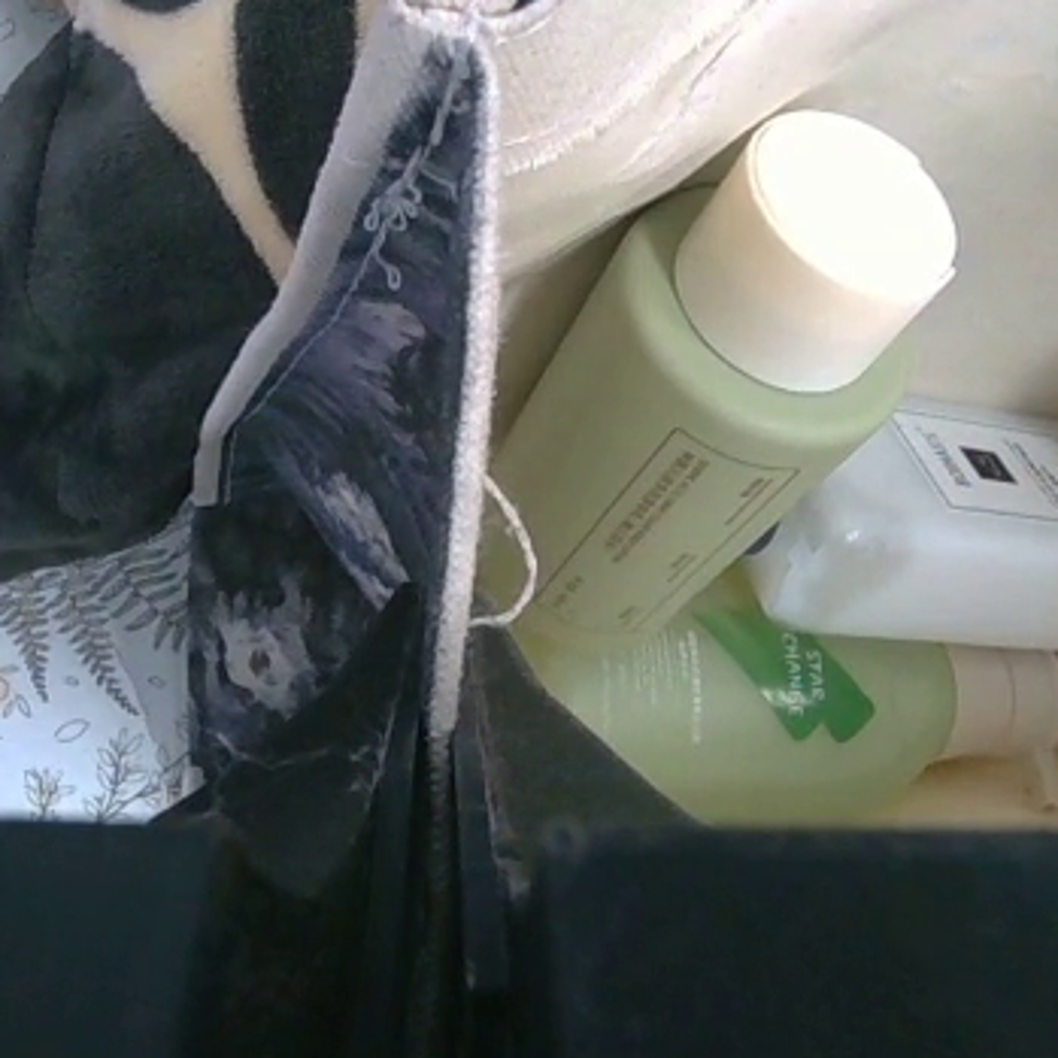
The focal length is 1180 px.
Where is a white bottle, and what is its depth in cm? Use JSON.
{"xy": [1026, 541], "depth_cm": 34.4}
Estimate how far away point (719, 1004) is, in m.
0.031
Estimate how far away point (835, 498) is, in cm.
33.4
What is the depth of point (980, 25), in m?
0.230
